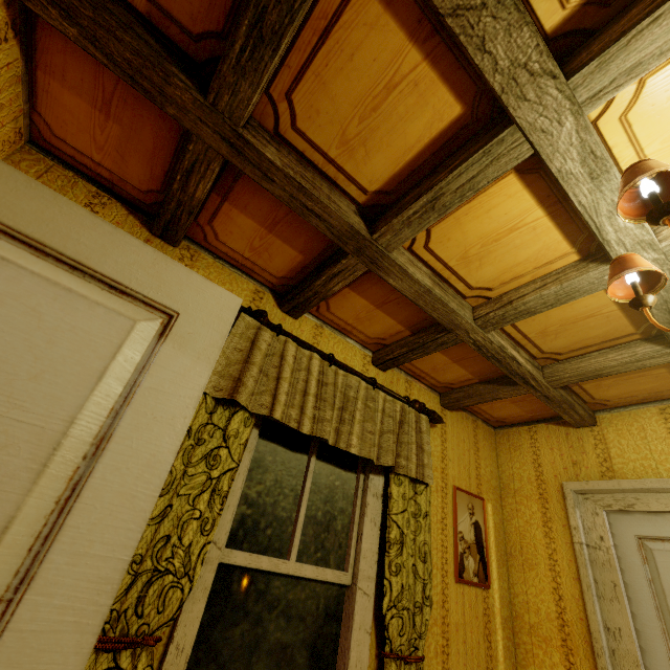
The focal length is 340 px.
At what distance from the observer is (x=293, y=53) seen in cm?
117

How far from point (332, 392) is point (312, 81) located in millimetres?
1512

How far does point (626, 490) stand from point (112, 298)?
130 inches

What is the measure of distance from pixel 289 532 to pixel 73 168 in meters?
2.23

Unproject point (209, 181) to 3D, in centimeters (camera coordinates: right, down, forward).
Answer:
(-57, -70, 152)

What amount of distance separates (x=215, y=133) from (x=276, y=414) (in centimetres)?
128

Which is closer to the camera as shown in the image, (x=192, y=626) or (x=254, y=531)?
(x=192, y=626)

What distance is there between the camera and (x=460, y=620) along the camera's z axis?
2.27 metres

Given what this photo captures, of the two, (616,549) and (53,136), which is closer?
(53,136)

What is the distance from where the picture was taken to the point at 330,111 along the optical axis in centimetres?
130

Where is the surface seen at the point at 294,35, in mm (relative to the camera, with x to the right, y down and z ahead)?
(-136, -1010, 1128)

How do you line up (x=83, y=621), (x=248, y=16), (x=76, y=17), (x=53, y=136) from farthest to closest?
1. (x=53, y=136)
2. (x=76, y=17)
3. (x=248, y=16)
4. (x=83, y=621)

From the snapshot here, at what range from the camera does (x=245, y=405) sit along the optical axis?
1.66 metres

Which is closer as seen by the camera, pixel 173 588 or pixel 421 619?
pixel 173 588

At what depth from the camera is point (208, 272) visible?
2.00 metres

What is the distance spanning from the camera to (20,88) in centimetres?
139

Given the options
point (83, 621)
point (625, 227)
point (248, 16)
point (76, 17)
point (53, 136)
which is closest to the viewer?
point (83, 621)

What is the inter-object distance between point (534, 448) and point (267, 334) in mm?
2691

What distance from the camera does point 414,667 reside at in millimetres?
1835

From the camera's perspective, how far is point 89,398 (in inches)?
28.3

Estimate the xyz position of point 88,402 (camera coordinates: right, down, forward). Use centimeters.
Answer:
(-53, 14, 72)

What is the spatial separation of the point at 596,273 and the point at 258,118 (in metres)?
1.66

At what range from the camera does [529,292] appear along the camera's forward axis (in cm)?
179
